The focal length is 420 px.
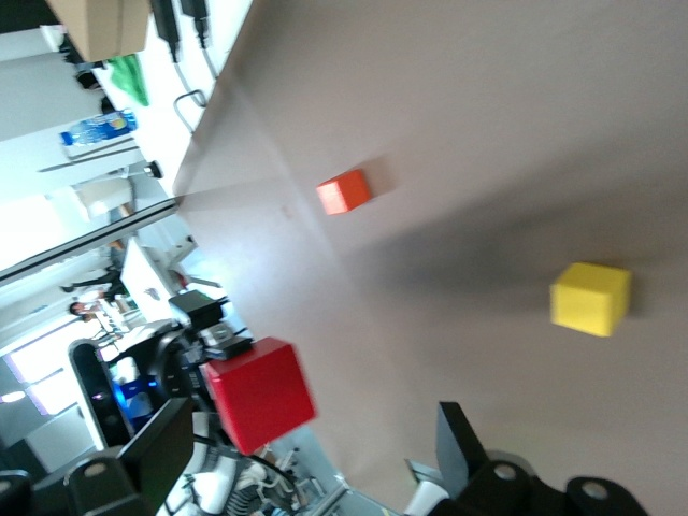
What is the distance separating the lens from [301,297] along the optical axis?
0.967 meters

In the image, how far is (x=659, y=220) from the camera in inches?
13.78

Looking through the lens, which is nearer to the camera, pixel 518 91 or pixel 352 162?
pixel 518 91

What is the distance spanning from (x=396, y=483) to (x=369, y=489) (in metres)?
0.230

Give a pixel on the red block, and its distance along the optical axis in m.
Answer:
(259, 391), 0.292 m

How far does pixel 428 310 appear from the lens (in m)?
0.639

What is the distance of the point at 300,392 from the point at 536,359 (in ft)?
1.160

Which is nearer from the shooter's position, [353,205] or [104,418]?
[104,418]

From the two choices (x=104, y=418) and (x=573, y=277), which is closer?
(x=104, y=418)

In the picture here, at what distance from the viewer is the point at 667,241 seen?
353mm

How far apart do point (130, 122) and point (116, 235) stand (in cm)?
36.0

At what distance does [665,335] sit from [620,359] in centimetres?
5.9

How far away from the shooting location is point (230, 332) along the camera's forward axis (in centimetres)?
33.3

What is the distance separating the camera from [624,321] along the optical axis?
0.416 m

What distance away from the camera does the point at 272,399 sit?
0.970 feet

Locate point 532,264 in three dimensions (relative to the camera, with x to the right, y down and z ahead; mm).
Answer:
(208, 6, 463)

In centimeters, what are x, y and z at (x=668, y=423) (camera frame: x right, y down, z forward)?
(33.8, 17.2, 43.4)

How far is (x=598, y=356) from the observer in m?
0.457
